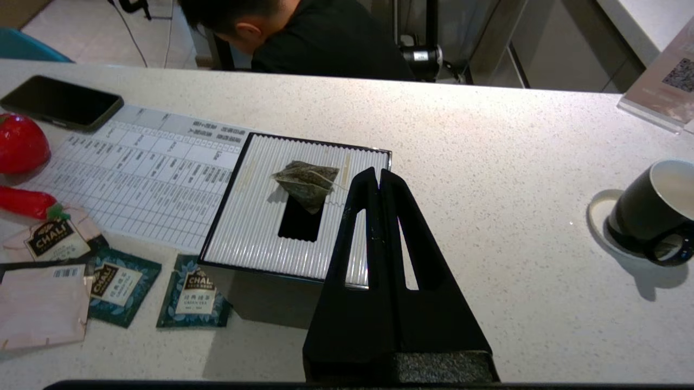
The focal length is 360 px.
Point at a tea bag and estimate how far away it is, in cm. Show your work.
Pixel: (304, 181)
Edge pixels: (292, 161), (327, 195)
Apparent size = sqrt((327 - 292)^2 + (195 - 161)^2) = 49 px
Actual size: about 4.1 cm
Distance from the camera = focal length * actual size / apparent size = 360 * 4.1 / 49 = 30.1 cm
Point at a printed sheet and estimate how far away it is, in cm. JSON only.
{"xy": [156, 179], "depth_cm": 48.4}
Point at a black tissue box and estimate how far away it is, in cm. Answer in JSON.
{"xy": [271, 239], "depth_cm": 27.1}
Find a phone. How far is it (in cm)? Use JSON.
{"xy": [59, 103], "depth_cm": 53.7}
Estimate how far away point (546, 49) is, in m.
1.159
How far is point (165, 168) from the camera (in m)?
0.494
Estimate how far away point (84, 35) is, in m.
1.924
